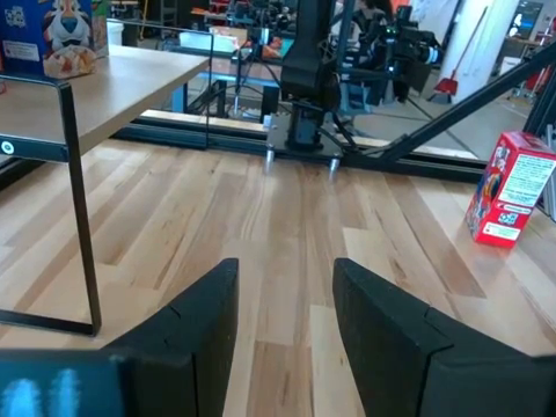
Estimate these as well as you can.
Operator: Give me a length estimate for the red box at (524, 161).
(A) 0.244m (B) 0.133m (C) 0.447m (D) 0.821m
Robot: B
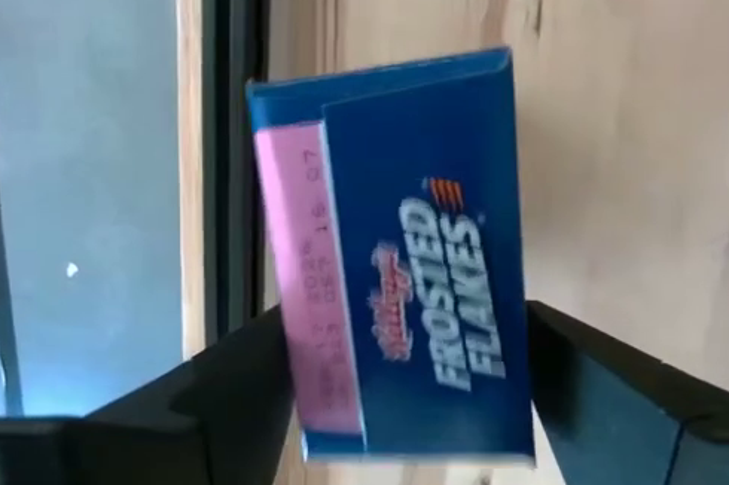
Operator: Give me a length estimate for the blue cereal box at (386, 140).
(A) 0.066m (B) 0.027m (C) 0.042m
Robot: A
